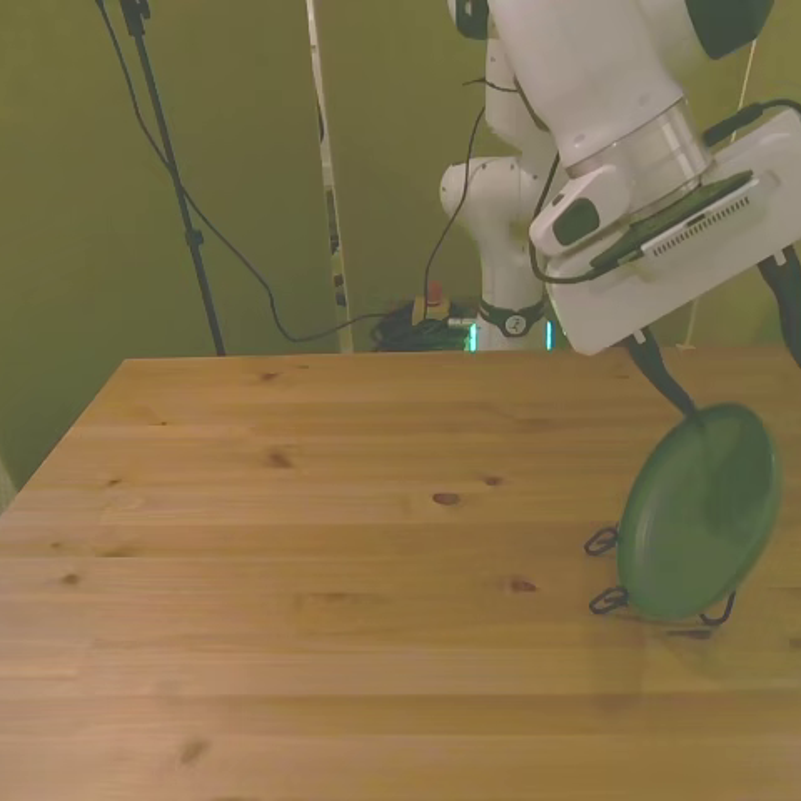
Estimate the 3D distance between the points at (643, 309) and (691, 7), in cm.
19.8
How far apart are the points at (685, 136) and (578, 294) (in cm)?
11.8
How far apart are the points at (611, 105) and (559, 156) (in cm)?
5.0
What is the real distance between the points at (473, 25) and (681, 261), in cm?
51.7
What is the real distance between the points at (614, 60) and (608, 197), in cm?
7.9
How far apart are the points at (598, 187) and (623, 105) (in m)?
0.049
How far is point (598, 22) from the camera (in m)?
0.378
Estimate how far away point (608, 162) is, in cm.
40.9
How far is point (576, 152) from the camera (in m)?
0.419
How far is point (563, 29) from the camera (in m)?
0.382
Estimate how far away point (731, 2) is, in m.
0.418
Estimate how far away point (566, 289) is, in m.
0.454
